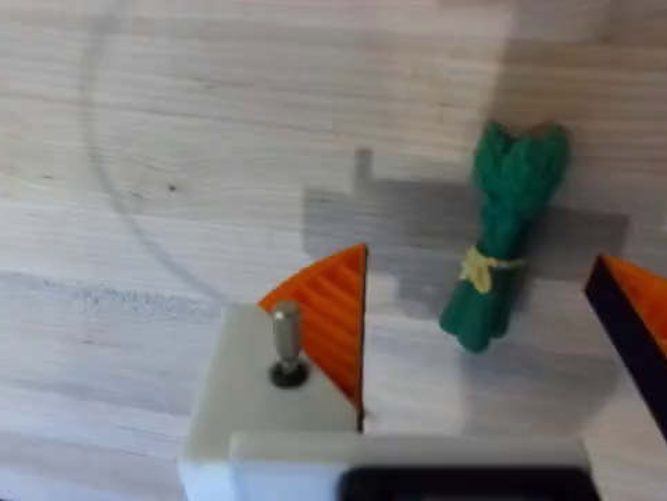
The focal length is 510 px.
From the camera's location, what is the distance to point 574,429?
0.846 ft

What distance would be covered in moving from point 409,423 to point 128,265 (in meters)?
0.176

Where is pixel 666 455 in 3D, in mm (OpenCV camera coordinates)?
(170, 105, 252)

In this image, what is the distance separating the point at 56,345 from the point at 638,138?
0.329 metres

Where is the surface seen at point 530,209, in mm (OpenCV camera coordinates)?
(75, -16, 190)

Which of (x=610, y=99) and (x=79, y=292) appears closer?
(x=610, y=99)

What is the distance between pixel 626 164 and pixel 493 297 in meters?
0.073

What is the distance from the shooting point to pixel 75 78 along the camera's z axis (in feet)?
0.772

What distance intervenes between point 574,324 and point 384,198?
10.7cm

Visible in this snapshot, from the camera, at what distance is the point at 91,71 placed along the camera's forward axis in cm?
23.2

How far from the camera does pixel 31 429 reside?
36.0cm

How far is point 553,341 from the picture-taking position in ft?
0.779

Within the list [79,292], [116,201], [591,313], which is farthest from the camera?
[79,292]

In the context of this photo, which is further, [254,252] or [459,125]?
[254,252]

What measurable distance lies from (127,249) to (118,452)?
0.165 m

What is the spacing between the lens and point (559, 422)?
0.257m

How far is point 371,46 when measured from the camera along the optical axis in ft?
0.658

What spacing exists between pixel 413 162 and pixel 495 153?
0.122ft

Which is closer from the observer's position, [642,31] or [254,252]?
[642,31]

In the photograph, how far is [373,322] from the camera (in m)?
0.256

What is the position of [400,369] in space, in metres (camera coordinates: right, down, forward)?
(0.036, 0.063, 0.265)

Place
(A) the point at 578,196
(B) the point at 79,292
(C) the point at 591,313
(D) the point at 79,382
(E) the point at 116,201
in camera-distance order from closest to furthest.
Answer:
(A) the point at 578,196 → (C) the point at 591,313 → (E) the point at 116,201 → (B) the point at 79,292 → (D) the point at 79,382

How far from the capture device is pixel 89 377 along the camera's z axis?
1.057ft
